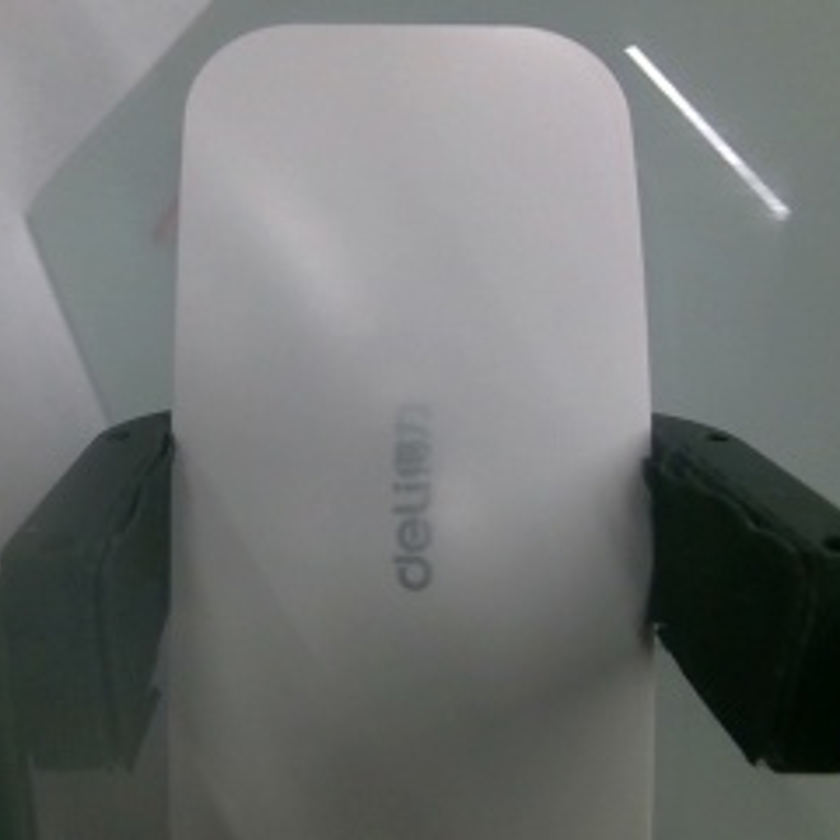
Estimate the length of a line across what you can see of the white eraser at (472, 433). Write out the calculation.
True size ≈ 5.3 cm
Edges: (176, 433), (645, 433)
Size in the image = 645 − 176 = 469 px
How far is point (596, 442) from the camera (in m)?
0.084
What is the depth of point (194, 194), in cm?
9.7
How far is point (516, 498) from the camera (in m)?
0.082
